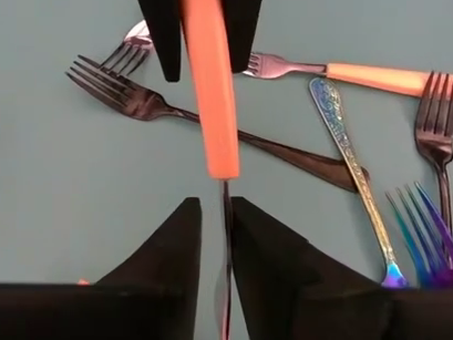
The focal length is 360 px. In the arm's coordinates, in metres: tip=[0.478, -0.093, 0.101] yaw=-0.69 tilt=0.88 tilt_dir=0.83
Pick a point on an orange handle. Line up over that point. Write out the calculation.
Orange handle: pixel (208, 90)
Where the gripper would land: (186, 277)
Gap right in the picture ≈ -0.004 m
Gap up in the picture ≈ 0.024 m
Picture right, in the arm's axes = (cos(yaw), sin(yaw)) = (cos(-0.69), sin(-0.69)) = (0.771, -0.637)
Picture up, in the arm's axes = (-sin(yaw), cos(yaw)) = (0.637, 0.771)
Move = gap right × picture right + gap up × picture up = -0.004 × (0.771, -0.637) + 0.024 × (0.637, 0.771) = (0.012, 0.021) m
New position = tip + move = (0.478, -0.093) + (0.012, 0.021) = (0.490, -0.072) m
Distance to move = √(0.012² + 0.021²) = 0.024 m
Lined up before the move (within 0.02 m)? 0.024 ≥ 0.02, so no
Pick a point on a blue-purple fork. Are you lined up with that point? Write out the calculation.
Blue-purple fork: pixel (425, 245)
Where the gripper would land: (186, 277)
Gap right in the picture ≈ 0.140 m
Gap up in the picture ≈ 0.018 m
Picture right, in the arm's axes = (cos(yaw), sin(yaw)) = (cos(-0.69), sin(-0.69)) = (0.771, -0.637)
Picture up, in the arm's axes = (-sin(yaw), cos(yaw)) = (0.637, 0.771)
Move = gap right × picture right + gap up × picture up = 0.140 × (0.771, -0.637) + 0.018 × (0.637, 0.771) = (0.119, -0.075) m
New position = tip + move = (0.478, -0.093) + (0.119, -0.075) = (0.597, -0.168) m
Distance to move = √(0.119² + (-0.075)²) = 0.141 m
Lined up (within 0.02 m)? 0.141 ≥ 0.02, so no
